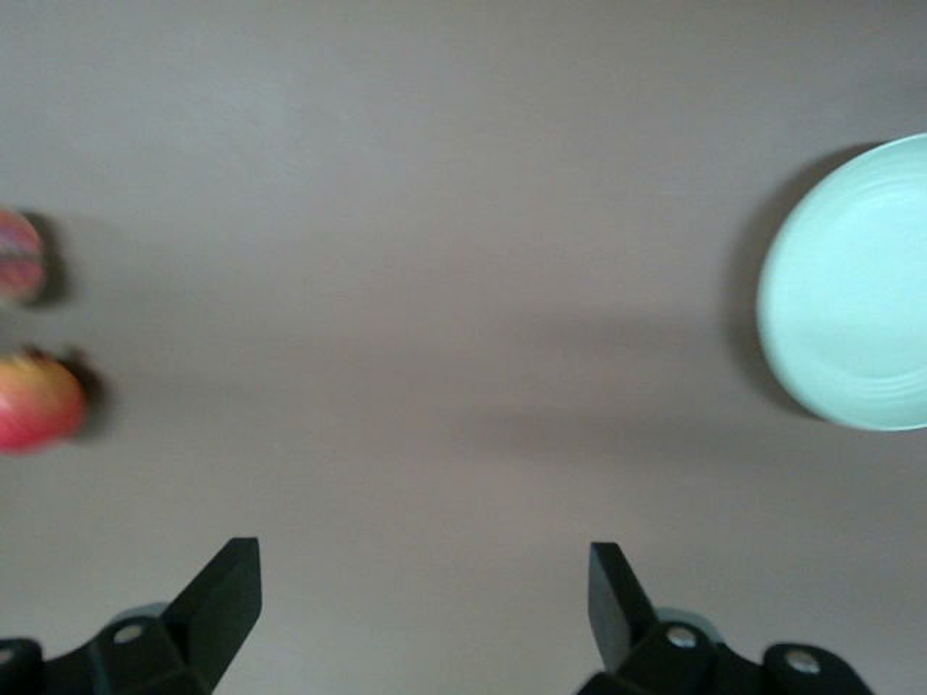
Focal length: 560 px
> To bring the red fruit at pixel x=44, y=404 within the gripper's grasp, should the gripper travel toward the camera image's left side?
yes
> Should the operator aim the camera further right or left to push the pale green plate at pixel x=842, y=304 out of the frame sooner?
left
> In the camera's view, which direction should the gripper travel to reach the red fruit at pixel x=44, y=404, left or right?
left
